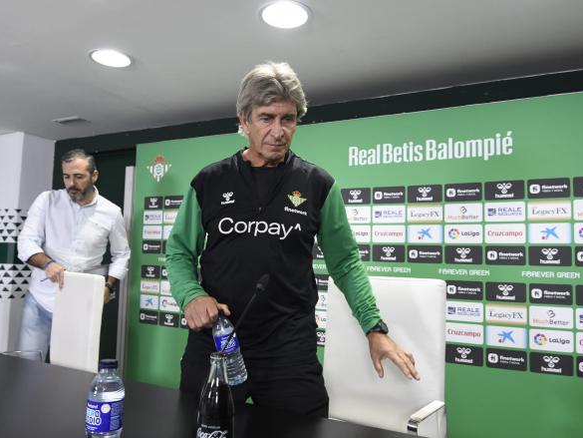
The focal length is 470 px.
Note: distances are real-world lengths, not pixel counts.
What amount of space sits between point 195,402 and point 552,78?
2.75 m

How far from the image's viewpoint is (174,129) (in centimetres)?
408

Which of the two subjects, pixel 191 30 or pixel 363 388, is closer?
pixel 363 388

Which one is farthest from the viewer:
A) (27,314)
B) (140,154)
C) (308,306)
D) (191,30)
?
(140,154)

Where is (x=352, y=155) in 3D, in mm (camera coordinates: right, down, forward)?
(398, -418, 3071)

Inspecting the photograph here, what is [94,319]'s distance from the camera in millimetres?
1931

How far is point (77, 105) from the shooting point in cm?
359

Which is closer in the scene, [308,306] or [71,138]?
[308,306]

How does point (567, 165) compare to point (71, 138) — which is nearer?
point (567, 165)

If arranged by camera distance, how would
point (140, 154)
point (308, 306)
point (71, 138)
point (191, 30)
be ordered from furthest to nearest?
point (71, 138), point (140, 154), point (191, 30), point (308, 306)

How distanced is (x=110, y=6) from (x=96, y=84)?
43.7 inches

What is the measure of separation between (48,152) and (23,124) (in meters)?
0.59

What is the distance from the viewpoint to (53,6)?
2.14 meters

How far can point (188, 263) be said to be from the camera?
1.37 metres

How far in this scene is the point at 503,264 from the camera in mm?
2593

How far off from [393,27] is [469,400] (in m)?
2.02

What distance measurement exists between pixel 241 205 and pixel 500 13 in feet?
5.40

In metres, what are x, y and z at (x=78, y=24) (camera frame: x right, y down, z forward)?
(-1.07, -0.98, 2.31)

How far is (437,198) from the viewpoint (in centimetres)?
278

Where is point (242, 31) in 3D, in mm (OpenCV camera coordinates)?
(-249, -954, 2371)

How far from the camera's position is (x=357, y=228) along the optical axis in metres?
3.01

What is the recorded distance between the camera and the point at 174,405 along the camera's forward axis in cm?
108

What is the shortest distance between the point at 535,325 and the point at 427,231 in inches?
29.4
